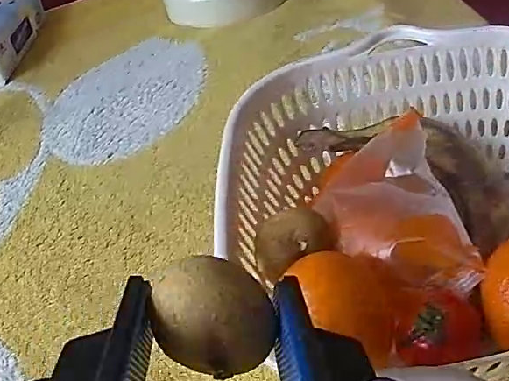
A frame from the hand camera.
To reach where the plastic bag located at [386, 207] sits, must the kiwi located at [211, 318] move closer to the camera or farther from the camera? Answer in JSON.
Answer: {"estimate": "farther"}
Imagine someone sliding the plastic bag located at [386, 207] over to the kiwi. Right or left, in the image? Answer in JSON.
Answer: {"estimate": "left"}
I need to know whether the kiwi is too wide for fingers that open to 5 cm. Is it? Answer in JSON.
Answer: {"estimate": false}
